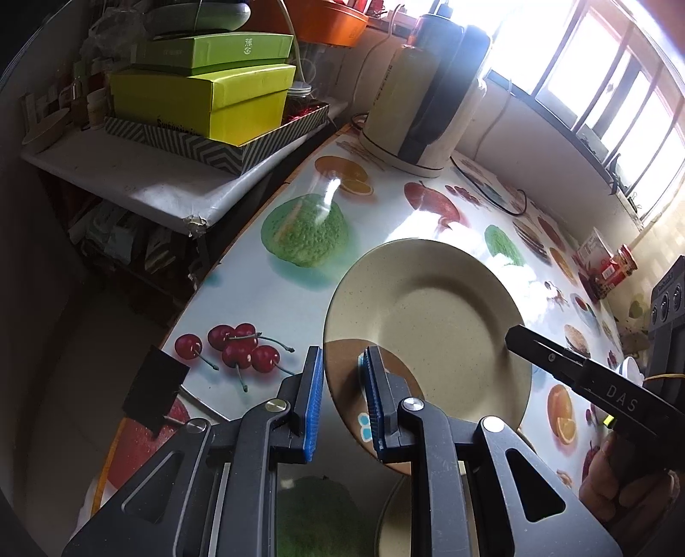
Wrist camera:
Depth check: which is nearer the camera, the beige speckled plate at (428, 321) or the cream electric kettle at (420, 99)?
beige speckled plate

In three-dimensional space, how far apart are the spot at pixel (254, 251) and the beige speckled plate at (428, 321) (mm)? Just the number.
138

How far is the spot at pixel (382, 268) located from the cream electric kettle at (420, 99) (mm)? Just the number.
256

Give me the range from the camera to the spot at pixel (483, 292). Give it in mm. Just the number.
164

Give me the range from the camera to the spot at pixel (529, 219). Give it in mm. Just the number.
424

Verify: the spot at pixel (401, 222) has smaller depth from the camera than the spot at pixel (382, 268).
no

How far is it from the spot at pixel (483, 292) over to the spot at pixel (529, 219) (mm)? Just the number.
411

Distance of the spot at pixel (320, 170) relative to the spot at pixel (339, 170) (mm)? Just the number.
25

